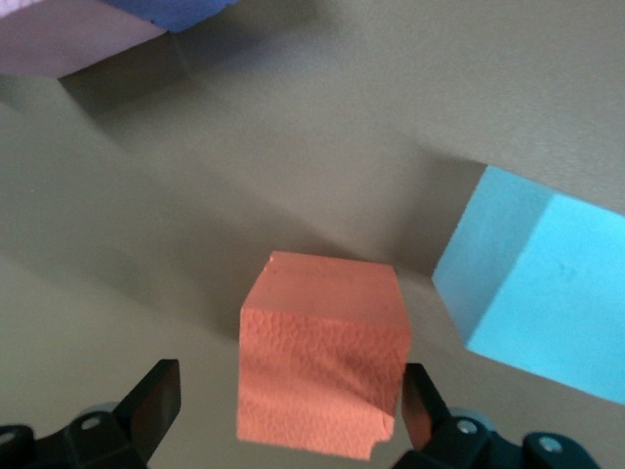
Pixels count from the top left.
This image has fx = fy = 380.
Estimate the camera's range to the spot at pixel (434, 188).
17.1 cm.
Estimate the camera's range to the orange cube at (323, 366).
13.0 cm.
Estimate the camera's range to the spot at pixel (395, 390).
13.0 cm.
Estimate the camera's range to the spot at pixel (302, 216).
18.1 cm.
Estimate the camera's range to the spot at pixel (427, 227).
17.6 cm.
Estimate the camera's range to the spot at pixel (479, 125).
16.1 cm.
